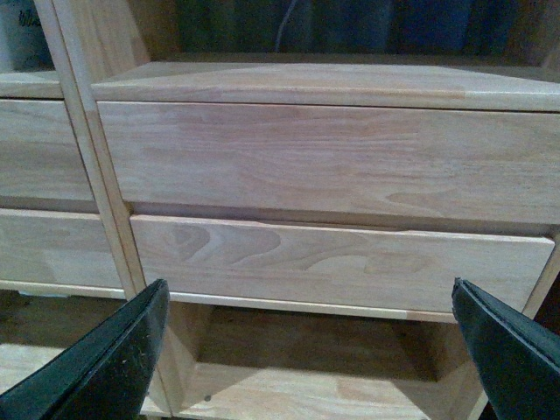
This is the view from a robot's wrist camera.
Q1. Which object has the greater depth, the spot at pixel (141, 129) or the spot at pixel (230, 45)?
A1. The spot at pixel (230, 45)

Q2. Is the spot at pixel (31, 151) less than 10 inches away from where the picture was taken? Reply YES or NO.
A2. NO

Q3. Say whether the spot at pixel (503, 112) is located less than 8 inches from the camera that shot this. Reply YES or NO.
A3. NO

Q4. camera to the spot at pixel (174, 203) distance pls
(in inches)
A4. ~18.0 inches

